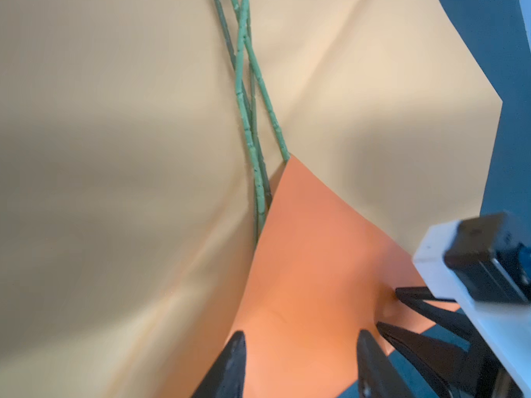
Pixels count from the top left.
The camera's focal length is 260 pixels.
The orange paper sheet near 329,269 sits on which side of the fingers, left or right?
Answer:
right
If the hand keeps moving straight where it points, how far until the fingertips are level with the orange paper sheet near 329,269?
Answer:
10.1 cm
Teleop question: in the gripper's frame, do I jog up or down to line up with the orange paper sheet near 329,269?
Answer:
down
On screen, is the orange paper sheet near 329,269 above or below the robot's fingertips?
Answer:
above
